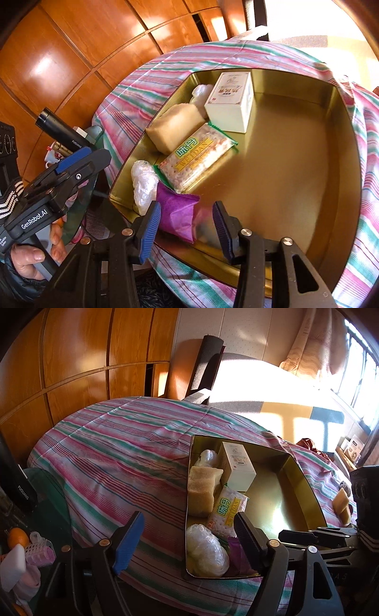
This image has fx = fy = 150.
From the look of it, the tan sponge block at (174,128) is 19.3 centimeters from the camera.
From the look of it, the surface at (299,93) is 16.9 centimeters from the camera.
From the look of it, the gold metal tray at (296,170) is 14.2 centimeters from the camera.
From the look of it, the surface at (171,140) is 19.5 centimeters from the camera.
From the look of it, the white box at (231,104) is 16.4 centimeters from the camera.
From the look of it, the purple packet at (179,213) is 14.3 centimeters from the camera.
